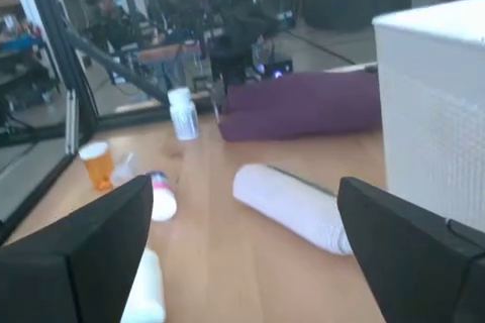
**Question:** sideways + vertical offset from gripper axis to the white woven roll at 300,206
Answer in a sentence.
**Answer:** The alignment correction needed for the white woven roll at 300,206 in the end effector's frame is 2.9 in to the right and 4.8 in down.

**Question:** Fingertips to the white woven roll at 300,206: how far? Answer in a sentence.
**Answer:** Distance from the claw tips to the white woven roll at 300,206 is estimated at 9.3 in.

